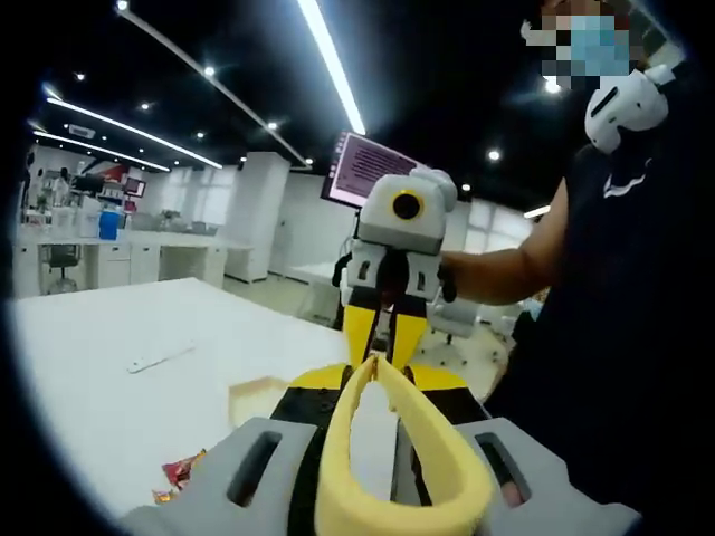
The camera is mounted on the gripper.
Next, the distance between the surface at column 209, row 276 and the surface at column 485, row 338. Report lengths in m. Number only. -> 4.390
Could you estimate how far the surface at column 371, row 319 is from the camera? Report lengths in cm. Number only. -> 15.1
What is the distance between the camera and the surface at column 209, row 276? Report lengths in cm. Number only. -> 258.1
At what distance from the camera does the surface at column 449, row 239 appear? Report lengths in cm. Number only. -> 468.0
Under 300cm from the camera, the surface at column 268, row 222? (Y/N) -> N
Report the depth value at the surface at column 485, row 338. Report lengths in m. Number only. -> 3.623
